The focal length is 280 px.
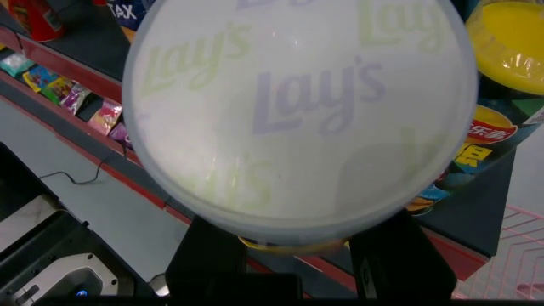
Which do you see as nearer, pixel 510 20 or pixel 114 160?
pixel 510 20

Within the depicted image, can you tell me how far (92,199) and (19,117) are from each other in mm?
777

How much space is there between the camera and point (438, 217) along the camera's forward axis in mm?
309

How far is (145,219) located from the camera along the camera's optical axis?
4.214 feet

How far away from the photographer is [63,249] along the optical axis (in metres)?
0.451

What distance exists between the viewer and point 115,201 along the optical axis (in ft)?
4.429

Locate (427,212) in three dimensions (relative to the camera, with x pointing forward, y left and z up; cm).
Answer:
(31.3, -17.2, -6.4)

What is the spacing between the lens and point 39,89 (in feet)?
3.523

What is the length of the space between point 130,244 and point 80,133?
0.665 meters

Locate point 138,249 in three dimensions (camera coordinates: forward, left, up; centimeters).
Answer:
(123.2, 57.0, -41.4)

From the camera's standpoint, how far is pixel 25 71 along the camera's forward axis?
1115 mm

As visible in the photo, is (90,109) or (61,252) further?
(90,109)

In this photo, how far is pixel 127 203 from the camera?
1.334 meters

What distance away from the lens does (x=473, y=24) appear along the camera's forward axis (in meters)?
0.158

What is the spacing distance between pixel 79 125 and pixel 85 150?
459 mm

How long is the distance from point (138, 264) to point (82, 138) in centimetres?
72.9

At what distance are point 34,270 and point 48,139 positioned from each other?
1430mm

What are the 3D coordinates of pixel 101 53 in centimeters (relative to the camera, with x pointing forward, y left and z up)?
(52.6, 31.3, 18.5)

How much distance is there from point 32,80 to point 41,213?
0.907m

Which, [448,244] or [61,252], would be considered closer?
[448,244]

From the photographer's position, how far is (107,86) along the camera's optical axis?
48.9 centimetres

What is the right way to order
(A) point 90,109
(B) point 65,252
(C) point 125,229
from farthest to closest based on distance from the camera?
(C) point 125,229
(A) point 90,109
(B) point 65,252

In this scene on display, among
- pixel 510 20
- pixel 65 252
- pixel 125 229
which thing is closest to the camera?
pixel 510 20
